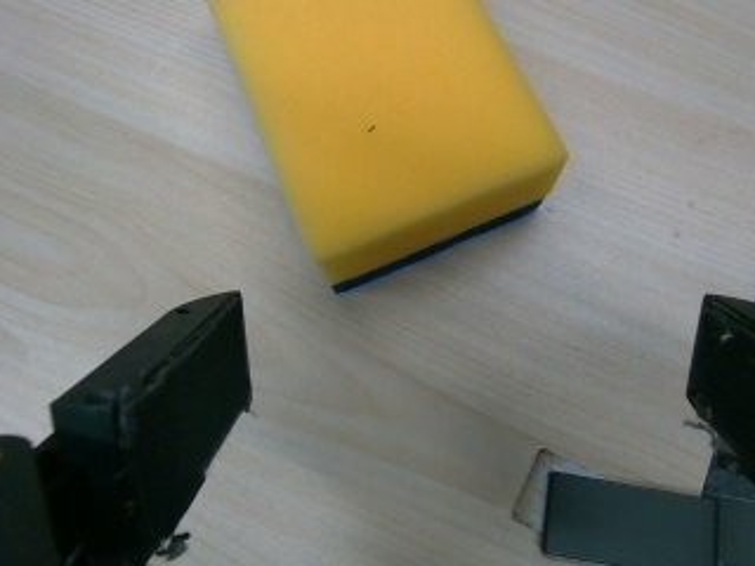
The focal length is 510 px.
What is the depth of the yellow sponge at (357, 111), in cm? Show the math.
True span: about 6.7 cm
Edges: (267, 150), (505, 48)
Apparent span = sqrt((505 - 267)^2 + (150 - 48)^2) = 259 px
Depth = focal length * true span / apparent span = 510 * 6.7 / 259 = 13.2 cm
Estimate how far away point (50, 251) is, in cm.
15.4
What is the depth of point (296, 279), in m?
0.15
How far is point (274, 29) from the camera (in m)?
0.14
